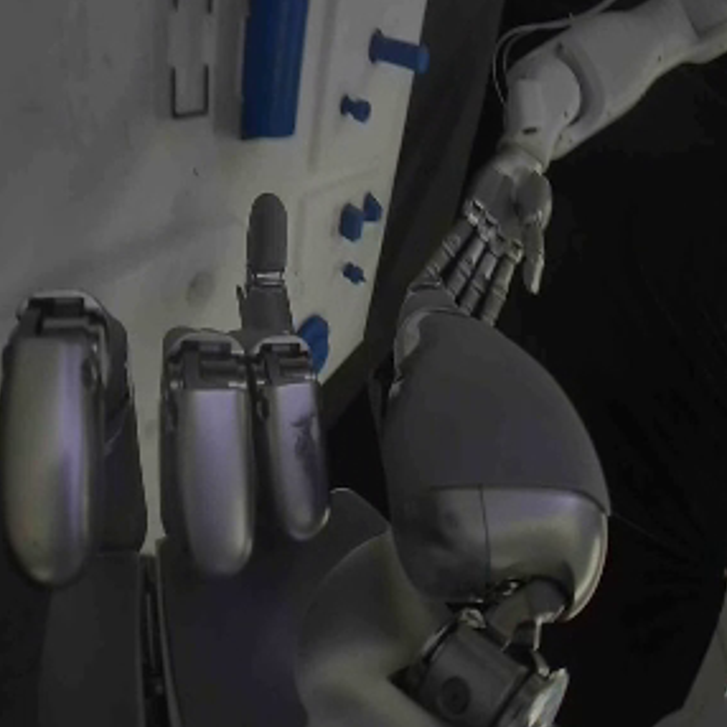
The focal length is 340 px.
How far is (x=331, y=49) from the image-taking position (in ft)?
0.58

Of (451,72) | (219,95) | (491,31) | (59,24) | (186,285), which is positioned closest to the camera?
(59,24)

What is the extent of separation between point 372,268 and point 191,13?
307 millimetres

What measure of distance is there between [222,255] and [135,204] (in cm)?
5.6

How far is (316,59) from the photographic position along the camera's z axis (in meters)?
0.18

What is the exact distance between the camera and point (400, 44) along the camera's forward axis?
19.7 cm

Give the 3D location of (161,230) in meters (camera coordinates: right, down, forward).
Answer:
(-0.099, -0.051, 0.143)

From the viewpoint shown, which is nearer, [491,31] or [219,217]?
[219,217]

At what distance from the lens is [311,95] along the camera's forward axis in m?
0.19

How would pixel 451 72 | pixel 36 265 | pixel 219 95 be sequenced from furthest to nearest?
1. pixel 451 72
2. pixel 219 95
3. pixel 36 265

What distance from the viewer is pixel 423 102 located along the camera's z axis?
341mm

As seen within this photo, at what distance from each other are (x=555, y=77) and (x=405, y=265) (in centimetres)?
29.8

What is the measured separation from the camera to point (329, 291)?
0.32 m

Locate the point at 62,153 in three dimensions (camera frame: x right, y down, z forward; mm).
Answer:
(-114, -60, 86)

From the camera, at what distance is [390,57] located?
20.4 cm

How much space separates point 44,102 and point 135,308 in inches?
3.31

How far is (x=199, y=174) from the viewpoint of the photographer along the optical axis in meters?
0.15

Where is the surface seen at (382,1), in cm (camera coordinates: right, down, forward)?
(2.0, -21.7, 19.9)

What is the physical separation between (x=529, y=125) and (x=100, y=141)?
1.369 ft

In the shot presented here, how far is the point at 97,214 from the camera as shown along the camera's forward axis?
0.11 meters

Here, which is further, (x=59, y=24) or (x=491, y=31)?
(x=491, y=31)

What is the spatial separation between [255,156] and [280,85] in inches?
1.96

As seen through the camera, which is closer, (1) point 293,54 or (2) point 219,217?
(1) point 293,54
